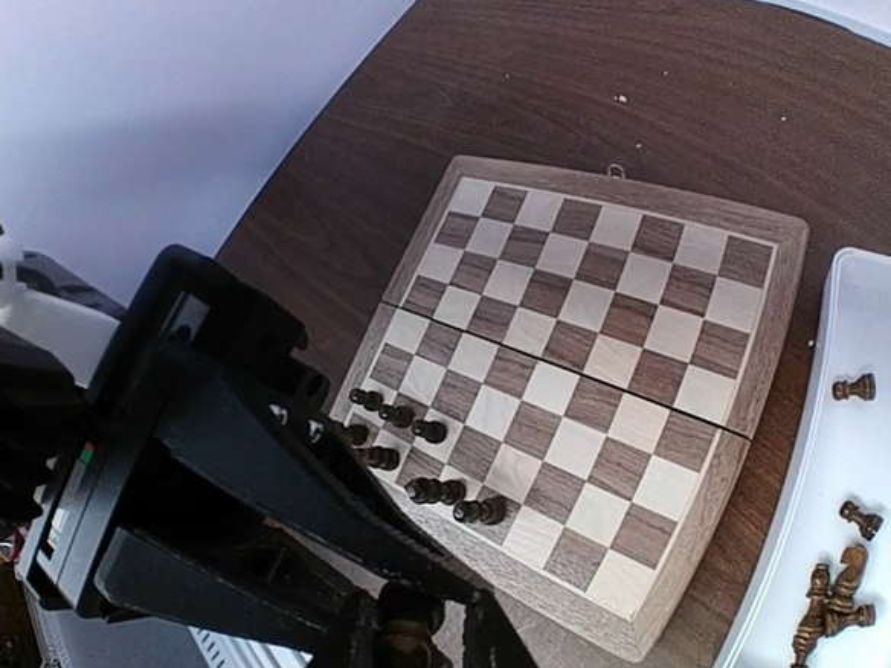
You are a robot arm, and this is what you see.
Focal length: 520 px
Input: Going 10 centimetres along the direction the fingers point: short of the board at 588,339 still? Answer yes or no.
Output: Yes
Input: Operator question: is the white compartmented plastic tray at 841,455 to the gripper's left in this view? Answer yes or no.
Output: No
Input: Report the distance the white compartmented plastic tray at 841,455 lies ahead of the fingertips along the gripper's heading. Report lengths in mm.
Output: 115 millimetres more.
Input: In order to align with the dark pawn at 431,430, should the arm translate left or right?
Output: Right, judging by the image.
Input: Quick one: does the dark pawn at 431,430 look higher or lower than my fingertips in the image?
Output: In the image, the dark pawn at 431,430 appears higher than the fingertips.
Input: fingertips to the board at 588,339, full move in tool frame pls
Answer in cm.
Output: Shift 11.0 centimetres right, 4.2 centimetres down and 22.6 centimetres forward.
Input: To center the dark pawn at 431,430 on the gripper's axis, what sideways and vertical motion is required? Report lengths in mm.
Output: It's 12 millimetres right and 108 millimetres down.
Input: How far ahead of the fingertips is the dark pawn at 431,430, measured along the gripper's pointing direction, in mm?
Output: 224 millimetres from the fingertips.
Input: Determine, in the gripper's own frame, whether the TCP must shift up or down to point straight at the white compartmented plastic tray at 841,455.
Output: Go down.
